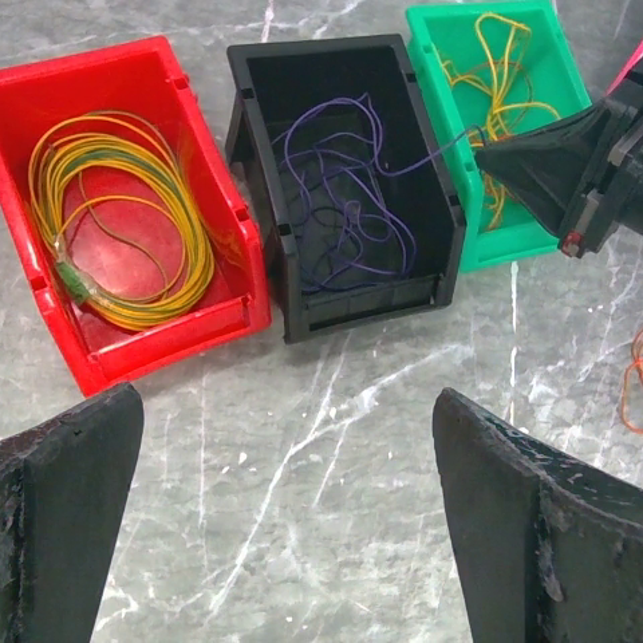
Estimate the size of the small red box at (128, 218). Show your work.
Real size ≈ 18.3 cm
Edges: (67, 57), (182, 358)
Apparent size = sqrt((182 - 67)^2 + (358 - 57)^2) = 322 px
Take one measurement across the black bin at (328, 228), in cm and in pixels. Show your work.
Real size ≈ 18.5 cm
Edges: (299, 41), (387, 318)
Apparent size = sqrt((387 - 299)^2 + (318 - 41)^2) = 291 px
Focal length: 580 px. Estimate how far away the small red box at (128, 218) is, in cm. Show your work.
Distance = focal length * real size / apparent size = 580 * 18.3 / 322 = 33.0 cm
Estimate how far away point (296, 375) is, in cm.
39.3
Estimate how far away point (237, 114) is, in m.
0.360
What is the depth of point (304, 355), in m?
0.397
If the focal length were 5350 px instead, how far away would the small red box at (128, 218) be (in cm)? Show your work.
Distance = focal length * real size / apparent size = 5350 * 18.3 / 322 = 304.1 cm
